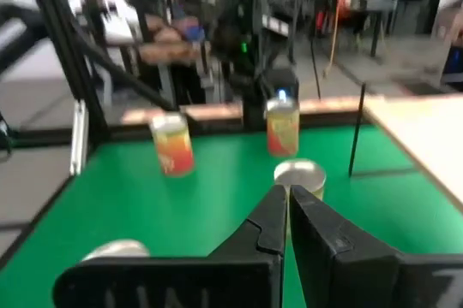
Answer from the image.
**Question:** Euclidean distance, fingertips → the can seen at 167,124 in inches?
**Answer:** 17.1 inches

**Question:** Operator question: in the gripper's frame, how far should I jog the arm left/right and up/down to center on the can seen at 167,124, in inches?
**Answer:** 7.3 inches to the left and 2.8 inches down

